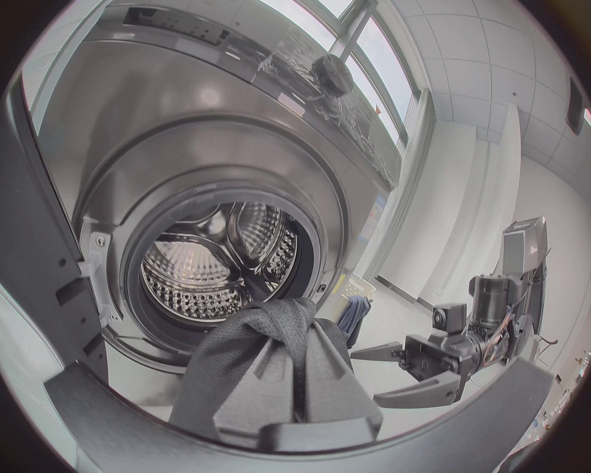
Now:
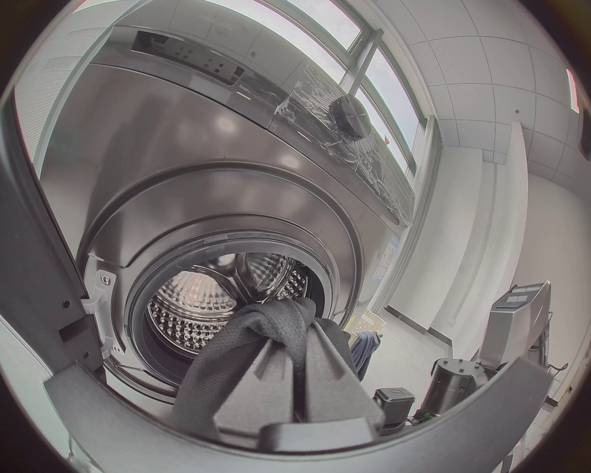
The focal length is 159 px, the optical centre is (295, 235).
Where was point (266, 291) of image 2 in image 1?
[258, 258]
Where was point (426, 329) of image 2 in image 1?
[415, 298]
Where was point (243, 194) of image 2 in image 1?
[230, 145]
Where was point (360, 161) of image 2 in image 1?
[343, 117]
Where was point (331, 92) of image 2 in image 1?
[313, 51]
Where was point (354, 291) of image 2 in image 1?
[342, 249]
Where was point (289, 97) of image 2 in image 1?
[272, 54]
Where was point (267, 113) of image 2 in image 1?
[252, 69]
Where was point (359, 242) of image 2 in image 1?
[345, 198]
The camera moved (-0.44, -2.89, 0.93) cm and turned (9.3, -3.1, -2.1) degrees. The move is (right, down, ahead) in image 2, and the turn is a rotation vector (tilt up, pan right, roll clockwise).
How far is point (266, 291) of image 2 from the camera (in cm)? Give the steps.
In image 1: (258, 258)
Lens distortion: small
Corrected for the turn = (258, 258) rotated by (-9.3, 3.1, 2.1) degrees = (264, 284)
Parallax in y = 284 - 291 = -7 px, too small to triangulate
Depth ≈ 57.4 cm
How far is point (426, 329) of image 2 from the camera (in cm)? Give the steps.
In image 1: (415, 298)
Lens distortion: too large to triangulate
Depth ≈ 144.7 cm
